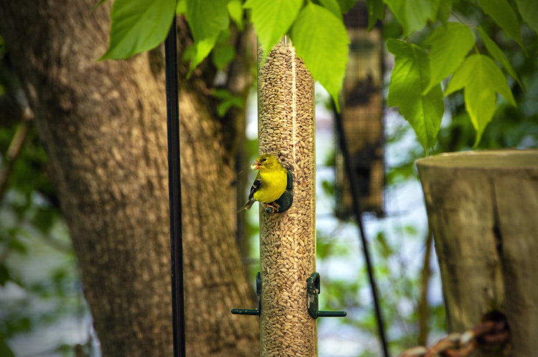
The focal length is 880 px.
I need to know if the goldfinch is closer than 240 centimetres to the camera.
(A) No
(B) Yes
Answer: (B) Yes
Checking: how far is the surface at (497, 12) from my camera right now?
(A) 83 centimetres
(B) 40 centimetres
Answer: (A) 83 centimetres
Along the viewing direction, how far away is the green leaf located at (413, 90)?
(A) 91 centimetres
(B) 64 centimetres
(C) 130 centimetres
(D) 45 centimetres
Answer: (A) 91 centimetres
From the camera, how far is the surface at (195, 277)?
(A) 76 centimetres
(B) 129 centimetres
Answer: (B) 129 centimetres
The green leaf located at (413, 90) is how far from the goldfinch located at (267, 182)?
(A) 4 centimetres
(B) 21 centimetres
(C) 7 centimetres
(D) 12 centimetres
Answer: (B) 21 centimetres
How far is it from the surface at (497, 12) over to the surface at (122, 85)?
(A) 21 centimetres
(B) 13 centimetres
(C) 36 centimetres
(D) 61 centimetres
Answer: (D) 61 centimetres
